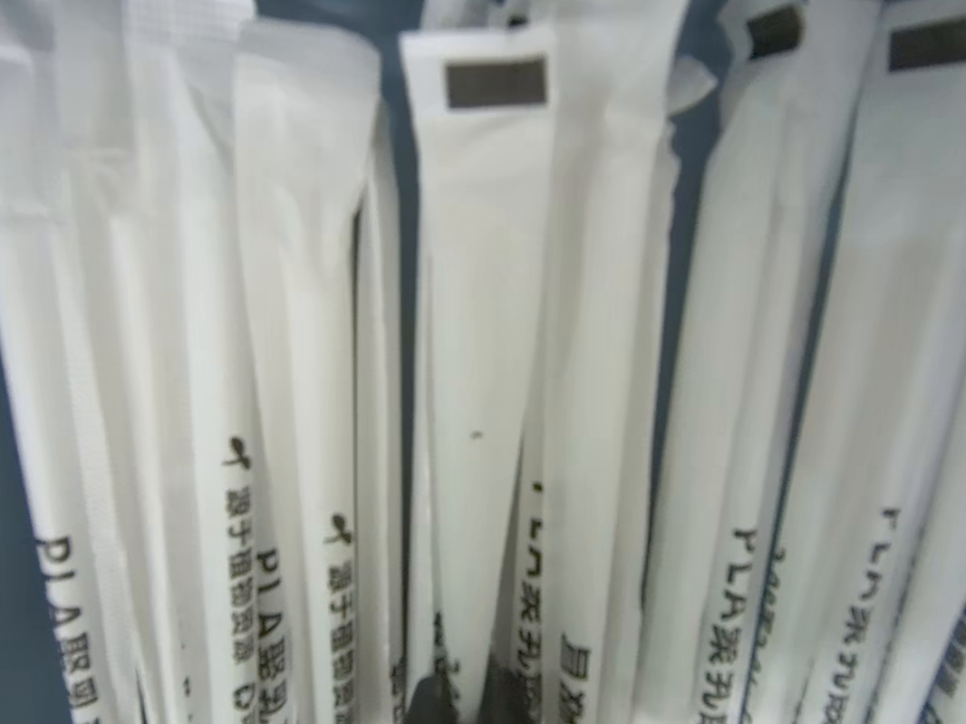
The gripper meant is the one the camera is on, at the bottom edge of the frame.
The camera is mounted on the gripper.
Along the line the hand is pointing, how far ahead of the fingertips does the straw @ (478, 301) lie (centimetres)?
Projected onto the approach axis, the distance from the fingertips to the straw @ (478, 301) comes to 1.2 cm.
